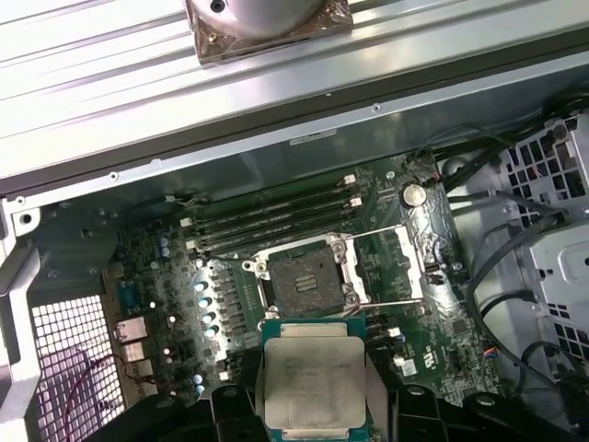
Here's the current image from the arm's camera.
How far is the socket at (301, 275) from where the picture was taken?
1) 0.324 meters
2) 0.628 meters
1)
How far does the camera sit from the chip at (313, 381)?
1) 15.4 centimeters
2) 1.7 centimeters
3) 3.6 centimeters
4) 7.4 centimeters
1)
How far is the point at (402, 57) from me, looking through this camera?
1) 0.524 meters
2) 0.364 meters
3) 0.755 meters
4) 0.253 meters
2)
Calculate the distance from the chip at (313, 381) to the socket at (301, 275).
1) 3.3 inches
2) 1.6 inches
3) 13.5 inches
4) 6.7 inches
4)
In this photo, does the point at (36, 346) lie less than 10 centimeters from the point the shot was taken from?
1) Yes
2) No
2)
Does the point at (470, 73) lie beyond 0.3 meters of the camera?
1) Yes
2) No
2)
